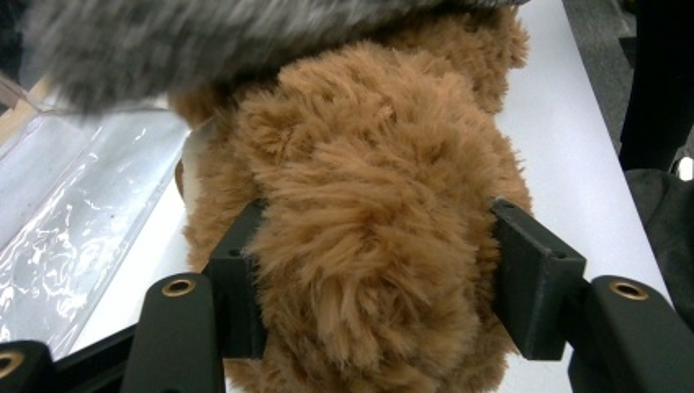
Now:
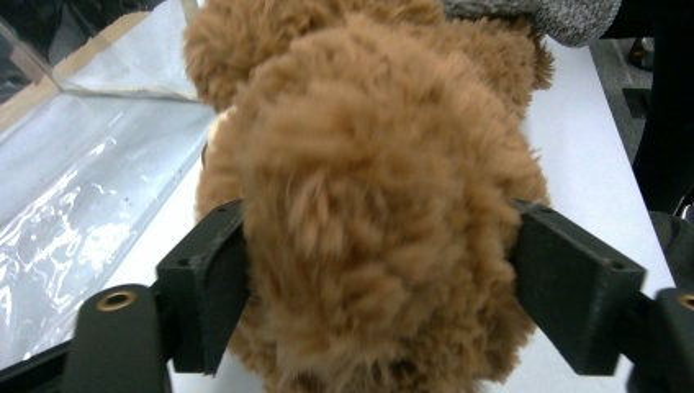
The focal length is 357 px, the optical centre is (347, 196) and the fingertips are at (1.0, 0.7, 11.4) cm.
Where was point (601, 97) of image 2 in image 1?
[579, 66]
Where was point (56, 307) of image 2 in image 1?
[59, 321]
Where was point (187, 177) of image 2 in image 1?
[169, 187]
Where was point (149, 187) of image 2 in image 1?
[135, 199]
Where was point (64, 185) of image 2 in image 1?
[53, 206]
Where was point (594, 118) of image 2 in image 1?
[575, 92]
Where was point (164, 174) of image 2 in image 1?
[147, 186]
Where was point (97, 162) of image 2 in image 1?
[82, 180]
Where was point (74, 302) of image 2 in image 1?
[76, 314]
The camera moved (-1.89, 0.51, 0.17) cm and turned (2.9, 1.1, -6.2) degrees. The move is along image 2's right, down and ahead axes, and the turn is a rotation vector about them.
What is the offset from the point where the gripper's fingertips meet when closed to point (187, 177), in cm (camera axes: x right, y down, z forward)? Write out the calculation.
In image 1: (169, 187)
Lens distortion: small
Without the rotation = (169, 187) rotated by (-2.9, -1.1, 6.2) degrees = (162, 185)
Disparity in x = 162 - 187 = -25 px
Pixels from centre = 162 - 347 = -185 px
Depth = (focal length * move right - pixels from centre * move ahead) / disparity = (357 * (-1.89) - (-185) * 0.17) / (-25) = (-674.73 - (-31.45)) / (-25) = -643.28 / (-25) = 25.7 cm
Right of the camera = (x - centre x) * depth / focal length = (187 - 347) * 25.7 / 357 = -11.5 cm
Down from the camera = (y - centre y) * depth / focal length = (177 - 196) * 25.7 / 357 = -1.4 cm
Offset = (right, down, depth) - fingertips = (-11.5, -1.4, 25.7) - (1.0, 0.7, 11.4) = (-12.5, -2.1, 14.3) cm
If I closed now, would that point be between the fingertips? no
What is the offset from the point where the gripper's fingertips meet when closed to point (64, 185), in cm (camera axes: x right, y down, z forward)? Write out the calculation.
In image 1: (53, 206)
Lens distortion: small
Without the rotation = (53, 206) rotated by (-2.9, -1.1, 6.2) degrees = (41, 192)
Disparity in x = 41 - 64 = -23 px
Pixels from centre = 41 - 347 = -306 px
Depth = (focal length * move right - pixels from centre * move ahead) / disparity = (357 * (-1.89) - (-306) * 0.17) / (-23) = (-674.73 - (-52.02)) / (-23) = -622.71 / (-23) = 27.1 cm
Right of the camera: about -21.7 cm
Down from the camera: about -0.8 cm
Offset = (right, down, depth) - fingertips = (-21.7, -0.8, 27.1) - (1.0, 0.7, 11.4) = (-22.7, -1.5, 15.7) cm
If I closed now, would that point be between the fingertips? no
